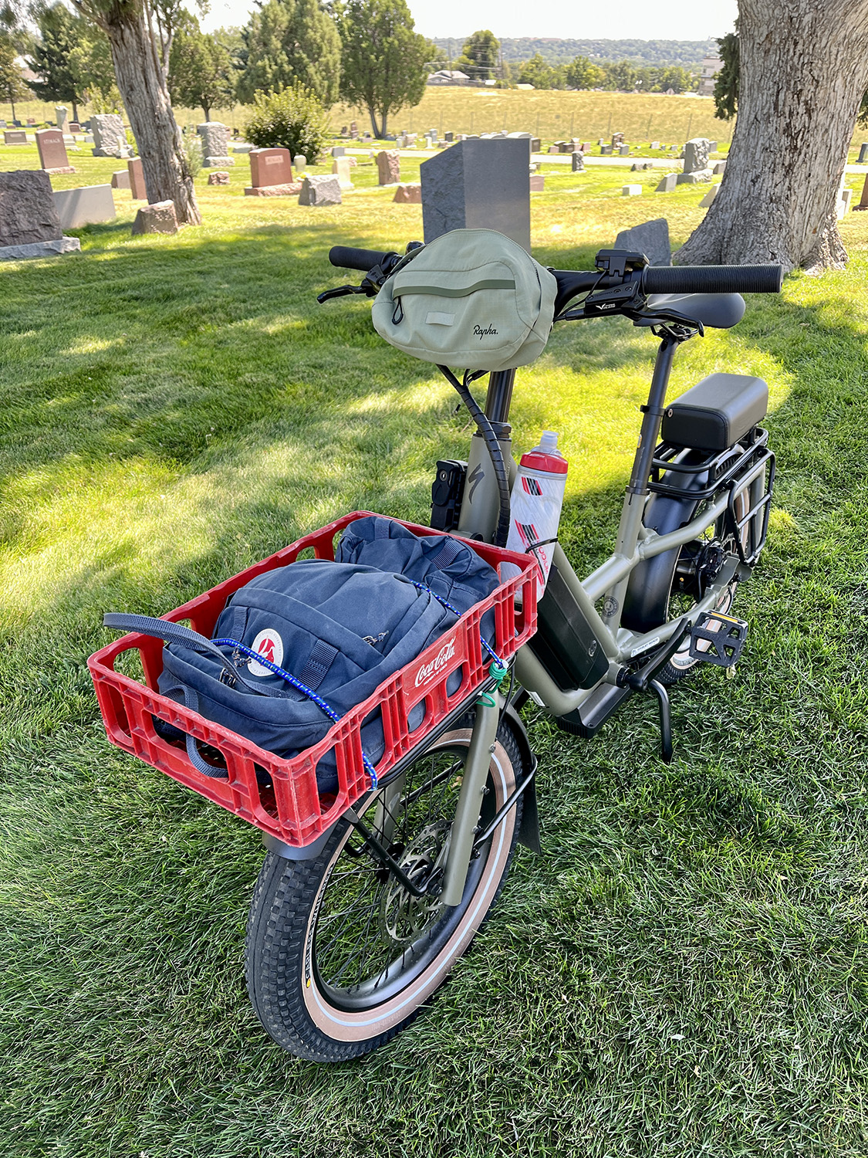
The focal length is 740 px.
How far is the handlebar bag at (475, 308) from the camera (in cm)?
132.2
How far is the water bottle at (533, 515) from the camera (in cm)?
156.7
